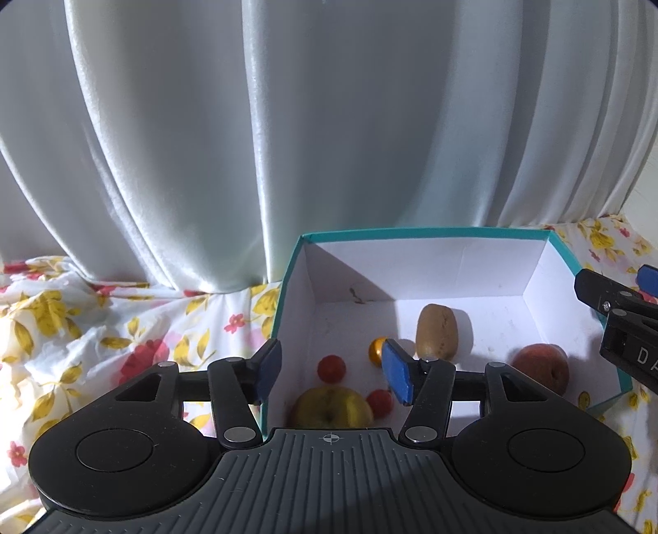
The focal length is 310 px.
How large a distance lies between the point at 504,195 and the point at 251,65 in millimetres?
369

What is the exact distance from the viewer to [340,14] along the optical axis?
0.658ft

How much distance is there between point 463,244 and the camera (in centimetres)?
30.5

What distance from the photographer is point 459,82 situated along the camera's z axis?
0.879 ft

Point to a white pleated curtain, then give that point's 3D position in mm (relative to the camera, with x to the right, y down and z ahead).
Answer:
[329,136], at (0, -134, 285)

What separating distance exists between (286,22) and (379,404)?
1.134ft

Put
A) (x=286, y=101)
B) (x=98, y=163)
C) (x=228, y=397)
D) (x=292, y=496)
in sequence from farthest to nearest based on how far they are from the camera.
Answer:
1. (x=98, y=163)
2. (x=286, y=101)
3. (x=228, y=397)
4. (x=292, y=496)

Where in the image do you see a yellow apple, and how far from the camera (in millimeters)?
(331,409), 228 millimeters

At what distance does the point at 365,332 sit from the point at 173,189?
262mm

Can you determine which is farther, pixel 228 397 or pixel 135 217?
pixel 135 217

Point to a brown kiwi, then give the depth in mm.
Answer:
(437,331), 293 mm

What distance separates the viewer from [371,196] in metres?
0.359

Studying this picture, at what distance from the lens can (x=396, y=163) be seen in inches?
13.19

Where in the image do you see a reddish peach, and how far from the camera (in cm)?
(543, 368), 22.5 cm

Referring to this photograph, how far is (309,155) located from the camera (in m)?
0.292

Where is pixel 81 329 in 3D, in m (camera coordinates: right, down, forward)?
(-0.332, 0.079, 0.307)

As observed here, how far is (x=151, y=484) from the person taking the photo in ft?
0.132

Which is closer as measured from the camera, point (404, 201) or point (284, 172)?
point (284, 172)

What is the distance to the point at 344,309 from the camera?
1.217ft

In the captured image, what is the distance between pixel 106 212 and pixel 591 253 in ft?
2.410

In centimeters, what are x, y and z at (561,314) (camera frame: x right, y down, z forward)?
(25.6, 4.9, 26.6)
